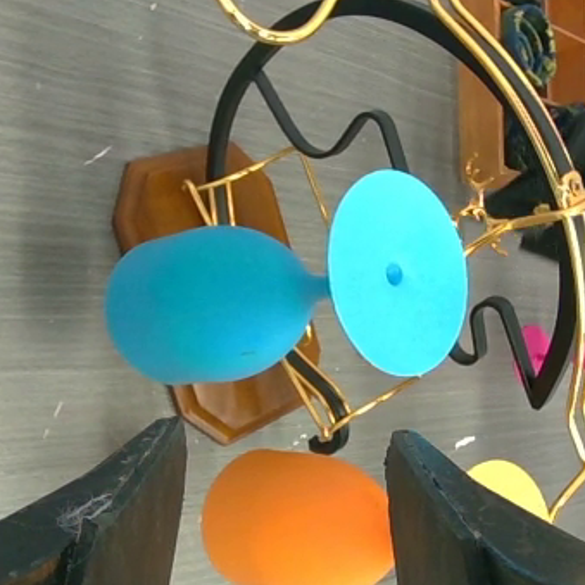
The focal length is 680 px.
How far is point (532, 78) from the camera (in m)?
0.65
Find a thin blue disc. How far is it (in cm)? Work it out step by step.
Pixel: (394, 245)
Edge pixels: (380, 172), (414, 374)
Size in the image = √((414 − 380)² + (374 − 172)²) = 205 px
True size ≈ 7.4 cm
Distance from the camera = focal length × true size / size in the image = 680 × 7.4 / 205 = 24.5 cm
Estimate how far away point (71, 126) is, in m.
0.45
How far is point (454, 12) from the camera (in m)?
0.30
